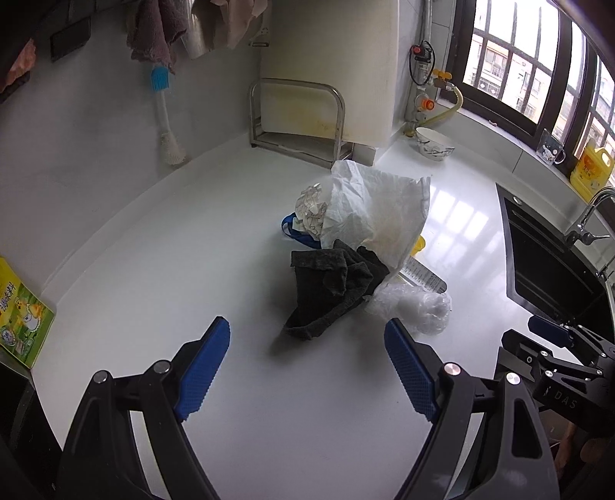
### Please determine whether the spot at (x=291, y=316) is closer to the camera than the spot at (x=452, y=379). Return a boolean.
false

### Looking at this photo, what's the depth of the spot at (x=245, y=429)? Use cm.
17.2 centimeters

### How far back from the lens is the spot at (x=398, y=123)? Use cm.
55.6 centimeters

